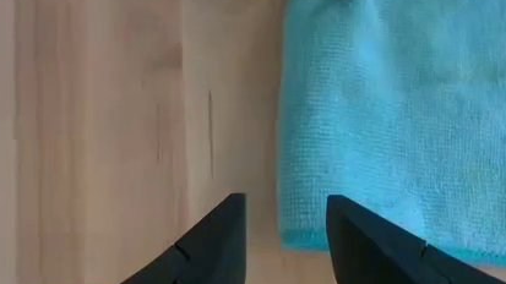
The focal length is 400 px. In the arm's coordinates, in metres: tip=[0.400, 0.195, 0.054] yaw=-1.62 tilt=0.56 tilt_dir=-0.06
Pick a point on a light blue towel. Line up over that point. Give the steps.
Light blue towel: pixel (466, 89)
Spot straight below the gripper: (286, 214)
Error right in the picture ≈ 0.081 m
Error up in the picture ≈ 0.055 m
Picture right, in the arm's axes = (cos(yaw), sin(yaw)) = (cos(-1.62), sin(-1.62)) = (-0.049, -0.999)
Picture up, in the arm's axes = (-sin(yaw), cos(yaw)) = (0.999, -0.049)
Move = error right × picture right + error up × picture up = 0.081 × (-0.049, -0.999) + 0.055 × (0.999, -0.049) = (0.051, -0.084) m
Target = tip + move = (0.400, 0.195) + (0.051, -0.084) = (0.451, 0.111) m
Distance to move = √(0.051² + (-0.084)²) = 0.098 m
Lined up to begin with (within 0.02 m)? 0.098 ≥ 0.02, so no
